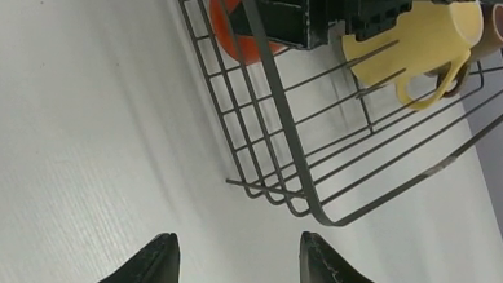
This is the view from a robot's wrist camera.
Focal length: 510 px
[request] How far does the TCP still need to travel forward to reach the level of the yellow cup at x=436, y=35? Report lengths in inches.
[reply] Roughly 11.3 inches ahead of the tips.
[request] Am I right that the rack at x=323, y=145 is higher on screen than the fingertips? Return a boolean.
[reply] True.
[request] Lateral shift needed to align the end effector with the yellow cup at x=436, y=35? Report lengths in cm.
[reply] That's 16.7 centimeters to the right.
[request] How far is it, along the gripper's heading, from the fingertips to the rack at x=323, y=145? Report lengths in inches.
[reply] 10.3 inches forward.
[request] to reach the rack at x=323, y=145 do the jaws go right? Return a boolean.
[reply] True
